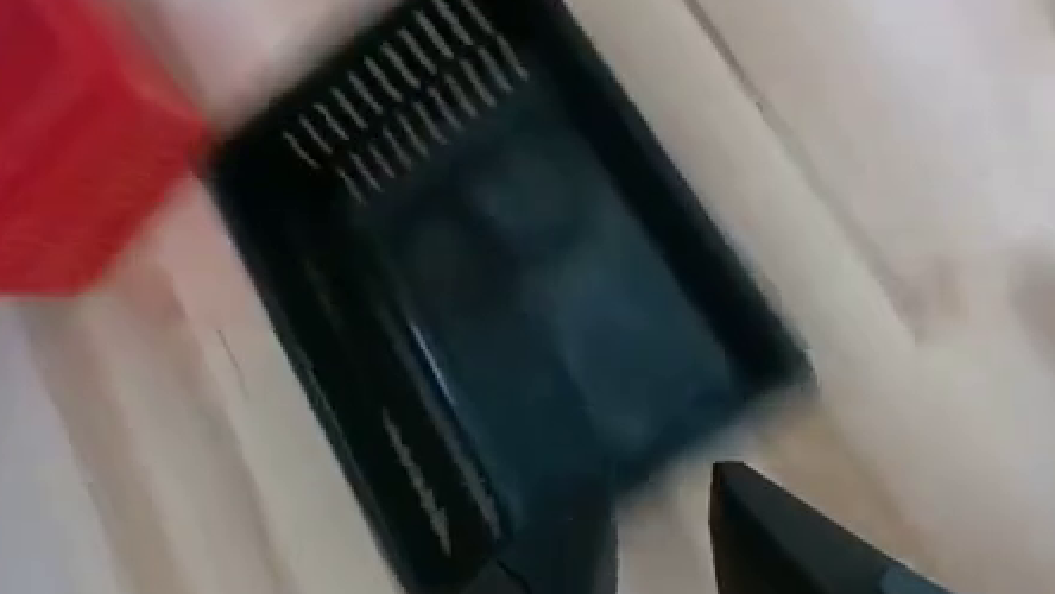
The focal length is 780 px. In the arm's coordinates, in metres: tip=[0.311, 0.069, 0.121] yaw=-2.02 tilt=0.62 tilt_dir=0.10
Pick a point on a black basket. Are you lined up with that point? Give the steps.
Black basket: at (533, 333)
Where the gripper would land, going straight down: (794, 507)
Error right in the picture ≈ -0.081 m
Error up in the picture ≈ 0.055 m
Picture right, in the arm's axes = (cos(yaw), sin(yaw)) = (cos(-2.02), sin(-2.02)) = (-0.434, -0.901)
Picture up, in the arm's axes = (-sin(yaw), cos(yaw)) = (0.901, -0.434)
Move = error right × picture right + error up × picture up = -0.081 × (-0.434, -0.901) + 0.055 × (0.901, -0.434) = (0.085, 0.049) m
Target = tip + move = (0.311, 0.069) + (0.085, 0.049) = (0.396, 0.118) m
Length of the move = √(0.085² + 0.049²) = 0.098 m
Lined up (within 0.02 m)? 0.098 ≥ 0.02, so no
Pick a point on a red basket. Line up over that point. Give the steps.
Red basket: at (27, 131)
Where the gripper would land, going straight down: (794, 507)
Error right in the picture ≈ -0.215 m
Error up in the picture ≈ 0.113 m
Picture right, in the arm's axes = (cos(yaw), sin(yaw)) = (cos(-2.02), sin(-2.02)) = (-0.434, -0.901)
Picture up, in the arm's axes = (-sin(yaw), cos(yaw)) = (0.901, -0.434)
Move = error right × picture right + error up × picture up = -0.215 × (-0.434, -0.901) + 0.113 × (0.901, -0.434) = (0.195, 0.145) m
Target = tip + move = (0.311, 0.069) + (0.195, 0.145) = (0.506, 0.214) m
Length of the move = √(0.195² + 0.145²) = 0.243 m
Lined up to begin with (within 0.02 m)? 0.243 ≥ 0.02, so no
